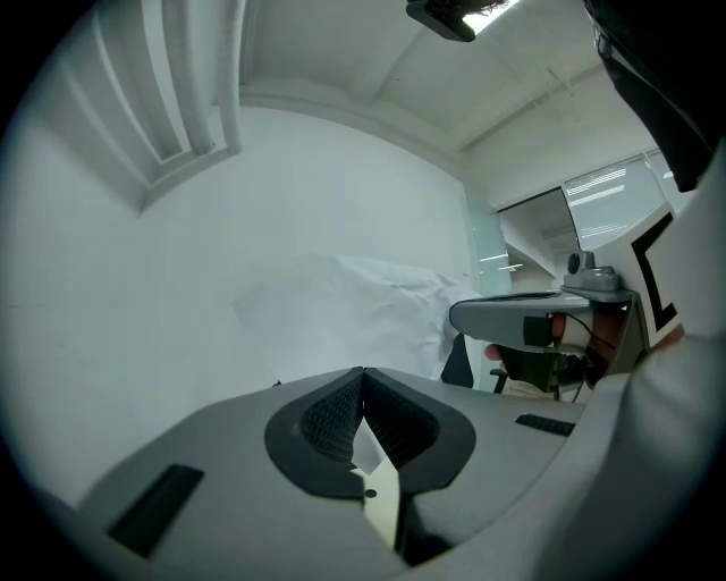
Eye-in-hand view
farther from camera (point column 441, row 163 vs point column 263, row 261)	point column 441, row 163
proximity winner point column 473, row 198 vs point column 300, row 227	point column 300, row 227
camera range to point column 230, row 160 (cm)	73
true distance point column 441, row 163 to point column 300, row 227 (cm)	211
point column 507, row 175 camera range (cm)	174
